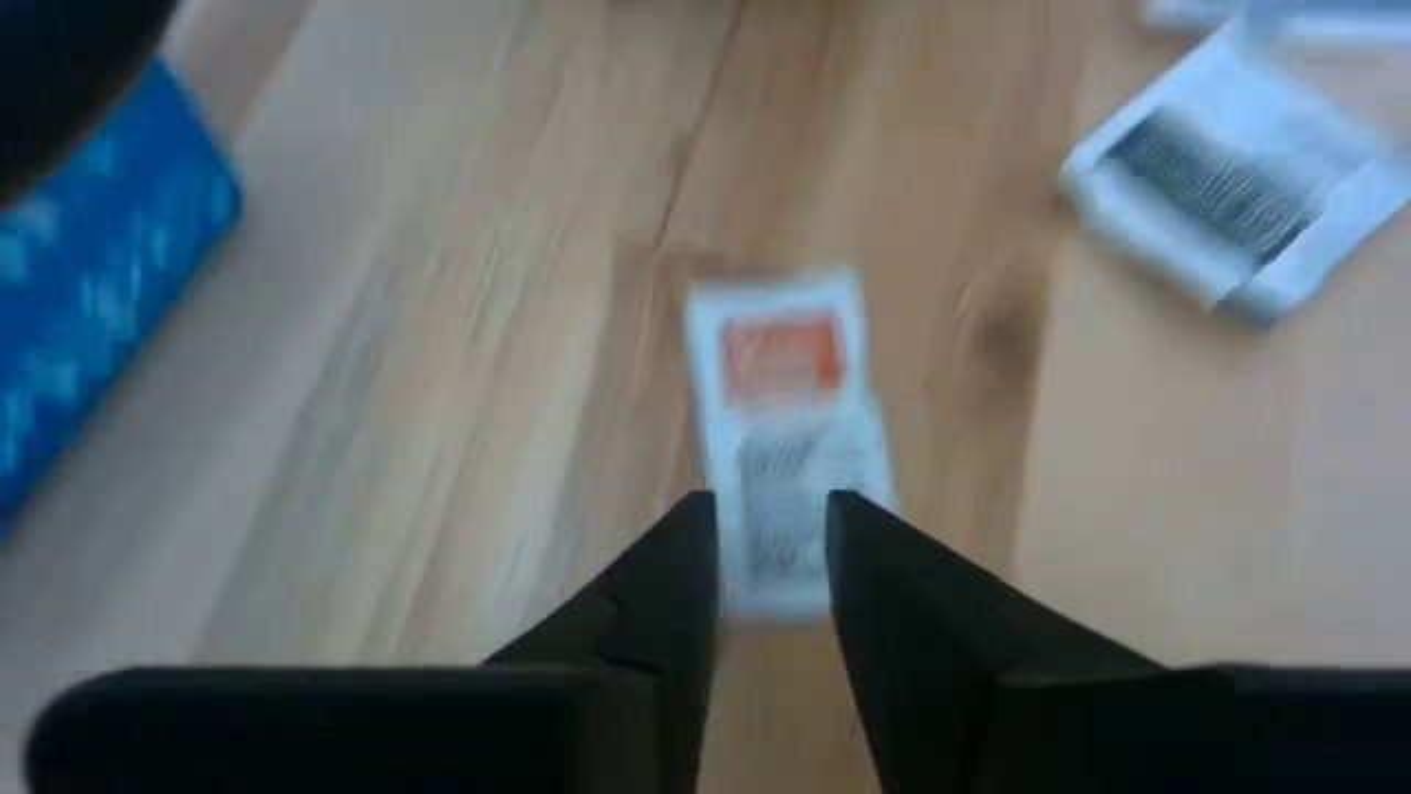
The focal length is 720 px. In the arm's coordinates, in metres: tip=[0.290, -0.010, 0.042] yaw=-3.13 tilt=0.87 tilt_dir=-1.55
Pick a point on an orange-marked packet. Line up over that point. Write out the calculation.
Orange-marked packet: at (777, 431)
Spot straight below the gripper: (770, 555)
Error right in the image ≈ 0.001 m
Error up in the image ≈ 0.021 m
Image right, in the arm's axes = (cos(yaw), sin(yaw)) = (cos(-3.13), sin(-3.13)) = (-1.000, -0.012)
Image up, in the arm's axes = (-sin(yaw), cos(yaw)) = (0.012, -1.000)
Move = error right × image right + error up × image up = 0.001 × (-1.000, -0.012) + 0.021 × (0.012, -1.000) = (-0.001, -0.021) m
Goal = tip + move = (0.290, -0.010) + (-0.001, -0.021) = (0.289, -0.031) m
Distance to move = √((-0.001)² + (-0.021)²) = 0.021 m
Lined up before moving (within 0.02 m)? 0.021 ≥ 0.02, so no
